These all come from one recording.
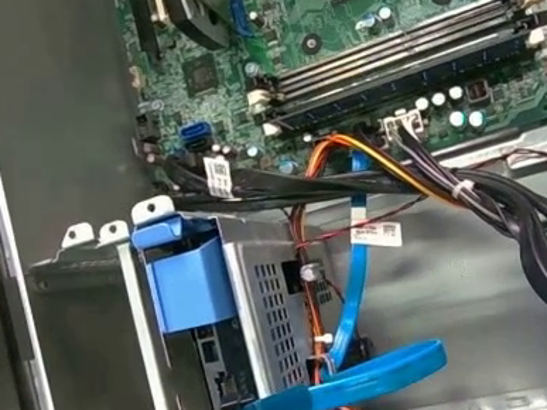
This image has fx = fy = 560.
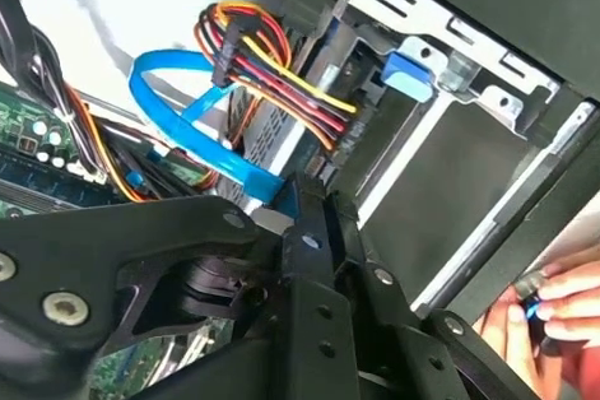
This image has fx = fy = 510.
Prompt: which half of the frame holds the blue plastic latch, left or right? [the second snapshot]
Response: Right

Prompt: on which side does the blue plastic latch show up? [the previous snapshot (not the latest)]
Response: Left

